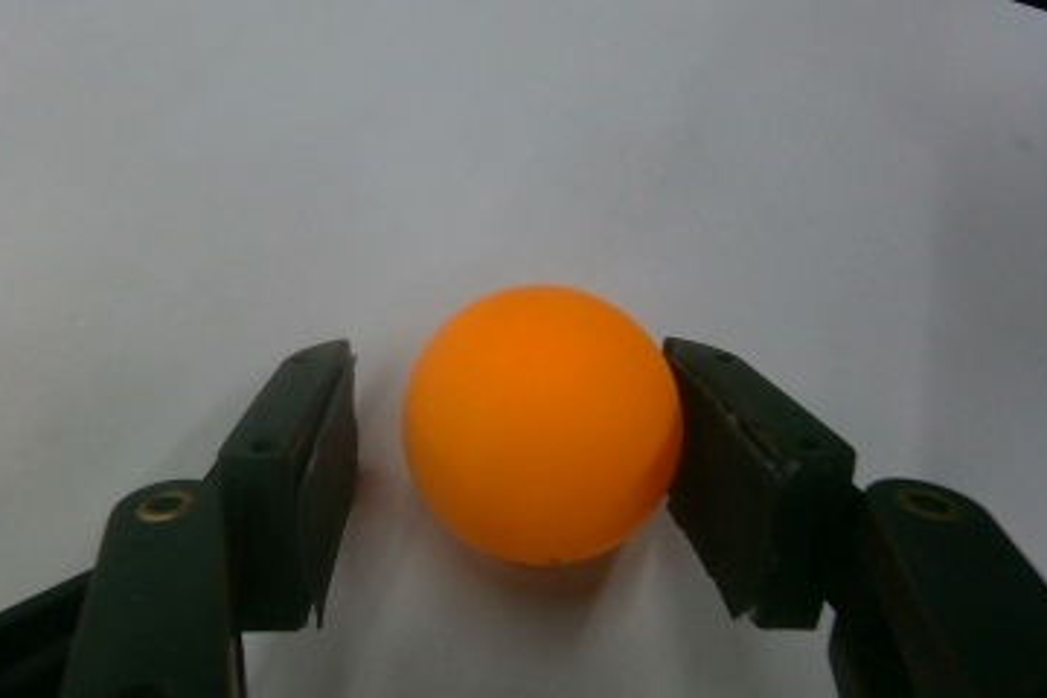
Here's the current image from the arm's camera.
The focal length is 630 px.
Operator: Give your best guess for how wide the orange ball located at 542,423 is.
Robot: Looks like 3.4 centimeters.
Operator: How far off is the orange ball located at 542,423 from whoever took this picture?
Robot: 6.8 centimeters, roughly.
